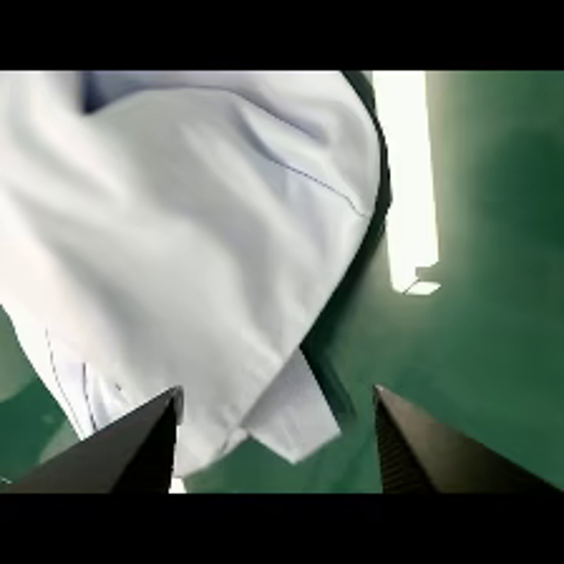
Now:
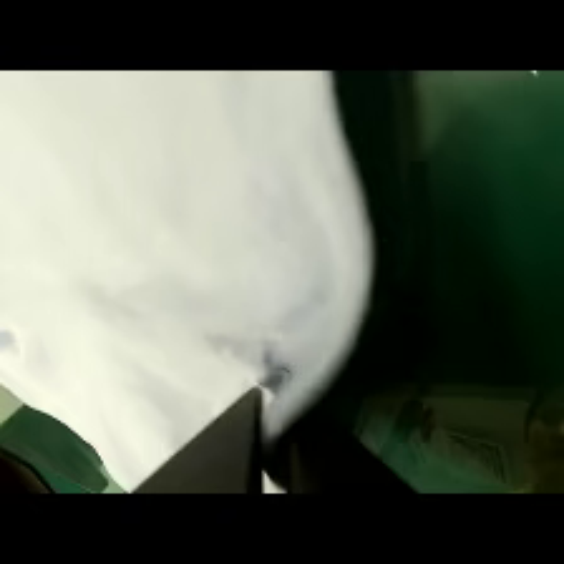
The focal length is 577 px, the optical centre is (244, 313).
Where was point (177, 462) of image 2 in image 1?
on the gripper
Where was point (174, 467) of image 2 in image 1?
on the gripper
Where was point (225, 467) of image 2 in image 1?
on the gripper
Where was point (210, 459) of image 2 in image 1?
on the gripper
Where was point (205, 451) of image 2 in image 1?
on the gripper
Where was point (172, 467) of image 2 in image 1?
on the gripper
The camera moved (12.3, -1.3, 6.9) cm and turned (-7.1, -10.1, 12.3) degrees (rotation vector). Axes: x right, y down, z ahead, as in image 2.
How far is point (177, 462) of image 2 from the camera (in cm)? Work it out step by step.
In image 1: it moves with the camera, so can't triangulate
Depth by eye ~ 14.0 cm
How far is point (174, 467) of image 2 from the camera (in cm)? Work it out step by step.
In image 1: it moves with the camera, so can't triangulate
Depth by eye ~ 13.7 cm
